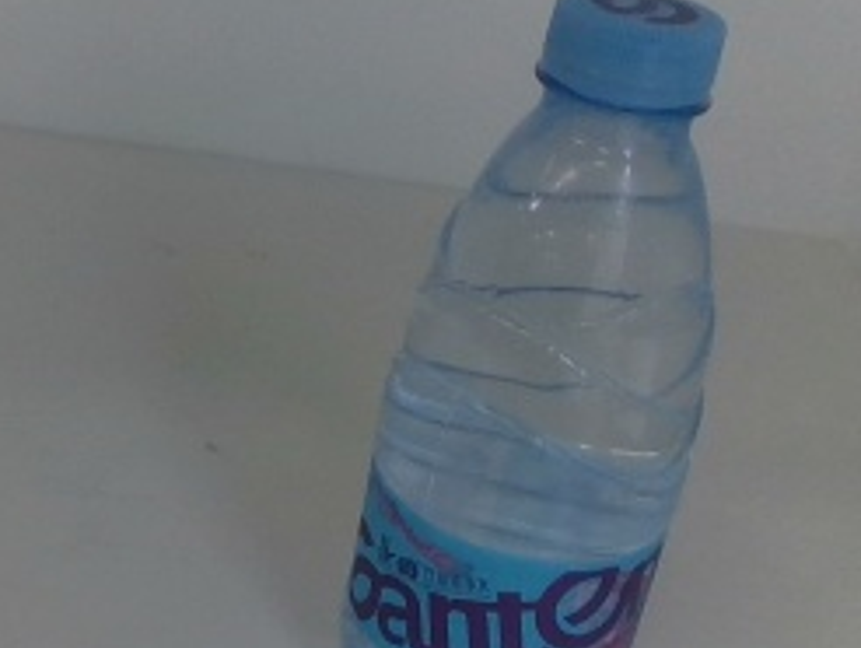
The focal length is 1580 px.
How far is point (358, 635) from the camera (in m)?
0.350
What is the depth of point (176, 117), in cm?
62.8
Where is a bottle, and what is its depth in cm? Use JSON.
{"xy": [544, 387], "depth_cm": 30.0}
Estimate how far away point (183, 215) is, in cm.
58.8
